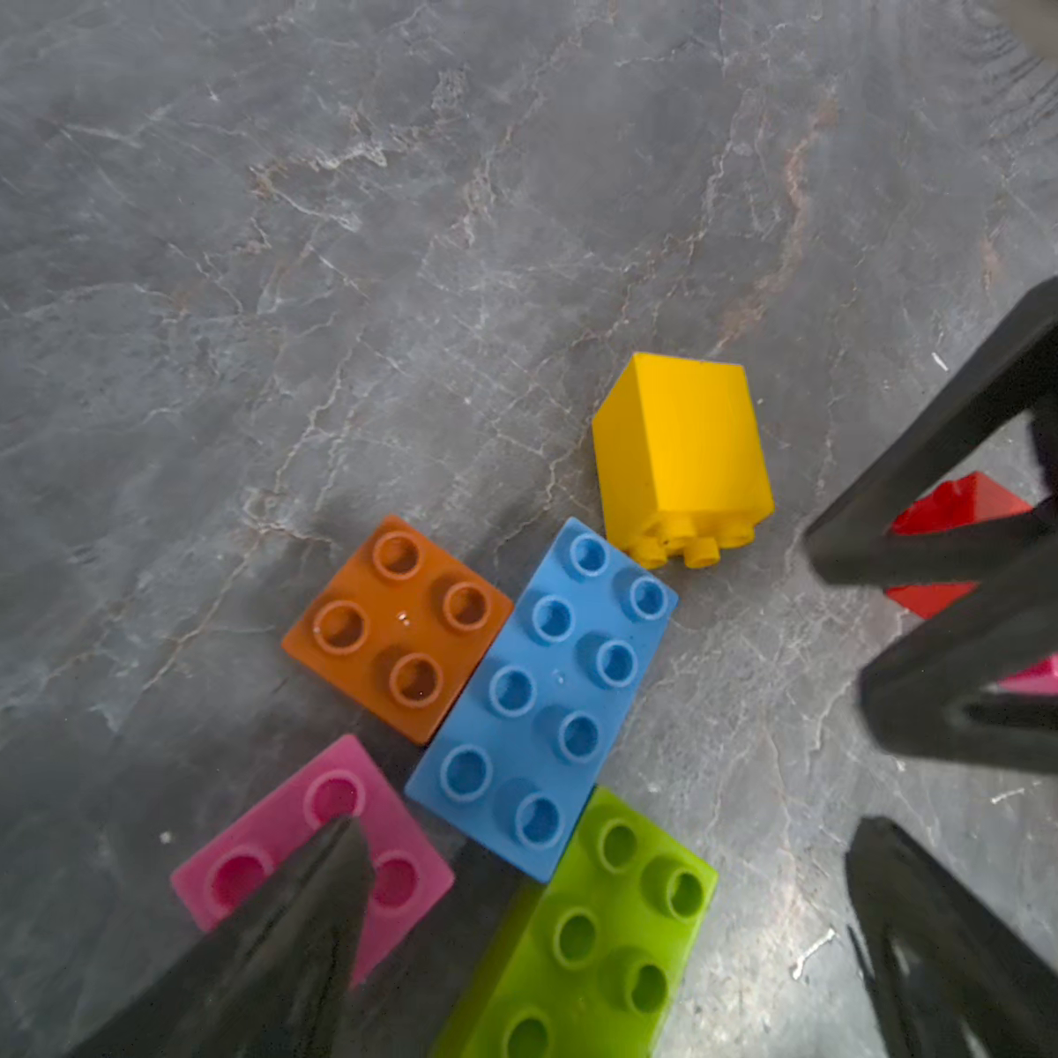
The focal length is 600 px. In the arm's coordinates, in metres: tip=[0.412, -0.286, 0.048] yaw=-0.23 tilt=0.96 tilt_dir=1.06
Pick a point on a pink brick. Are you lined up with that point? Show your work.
Pink brick: pixel (326, 794)
Where the gripper would land if lowered straight down: (569, 862)
Offset right in the picture ≈ -0.044 m
Offset up in the picture ≈ 0.010 m
Picture right, in the arm's axes = (cos(yaw), sin(yaw)) = (cos(-0.23), sin(-0.23)) = (0.974, -0.228)
Picture up, in the arm's axes = (-sin(yaw), cos(yaw)) = (0.228, 0.974)
Move = offset right * picture right + offset up * picture up = -0.044 * (0.974, -0.228) + 0.010 * (0.228, 0.974) = (-0.041, 0.020) m
Target = tip + move = (0.412, -0.286) + (-0.041, 0.020) = (0.371, -0.266) m
Distance to move = sqrt((-0.041)^2 + 0.020^2) = 0.046 m
Lined up (within 0.02 m)? 0.046 >= 0.02, so no
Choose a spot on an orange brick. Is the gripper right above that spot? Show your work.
Orange brick: pixel (399, 627)
Where the gripper would land if lowered straight down: (569, 862)
Offset right in the picture ≈ -0.037 m
Offset up in the picture ≈ 0.038 m
Picture right, in the arm's axes = (cos(yaw), sin(yaw)) = (cos(-0.23), sin(-0.23)) = (0.974, -0.228)
Picture up, in the arm's axes = (-sin(yaw), cos(yaw)) = (0.228, 0.974)
Move = offset right * picture right + offset up * picture up = -0.037 * (0.974, -0.228) + 0.038 * (0.228, 0.974) = (-0.027, 0.045) m
Target = tip + move = (0.412, -0.286) + (-0.027, 0.045) = (0.385, -0.241) m
Distance to move = sqrt((-0.027)^2 + 0.045^2) = 0.052 m
Lined up (within 0.02 m)? 0.052 >= 0.02, so no
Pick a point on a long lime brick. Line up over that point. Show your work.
Long lime brick: pixel (592, 933)
Where the gripper would land if lowered straight down: (569, 862)
Offset right in the picture ≈ 0.005 m
Offset up in the picture ≈ -0.011 m
Picture right, in the arm's axes = (cos(yaw), sin(yaw)) = (cos(-0.23), sin(-0.23)) = (0.974, -0.228)
Picture up, in the arm's axes = (-sin(yaw), cos(yaw)) = (0.228, 0.974)
Move = offset right * picture right + offset up * picture up = 0.005 * (0.974, -0.228) + (-0.011) * (0.228, 0.974) = (0.002, -0.012) m
Target = tip + move = (0.412, -0.286) + (0.002, -0.012) = (0.414, -0.298) m
Distance to move = sqrt(0.002^2 + (-0.012)^2) = 0.012 m
Lined up already (within 0.02 m)? 0.012 < 0.02, so yes
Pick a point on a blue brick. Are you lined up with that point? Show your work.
Blue brick: pixel (547, 696)
Where the gripper would land if lowered straight down: (569, 862)
Offset right in the picture ≈ -0.007 m
Offset up in the picture ≈ 0.028 m
Picture right, in the arm's axes = (cos(yaw), sin(yaw)) = (cos(-0.23), sin(-0.23)) = (0.974, -0.228)
Picture up, in the arm's axes = (-sin(yaw), cos(yaw)) = (0.228, 0.974)
Move = offset right * picture right + offset up * picture up = -0.007 * (0.974, -0.228) + 0.028 * (0.228, 0.974) = (0.000, 0.029) m
Target = tip + move = (0.412, -0.286) + (0.000, 0.029) = (0.412, -0.257) m
Distance to move = sqrt(0.000^2 + 0.029^2) = 0.029 m
Lined up (within 0.02 m)? 0.029 >= 0.02, so no
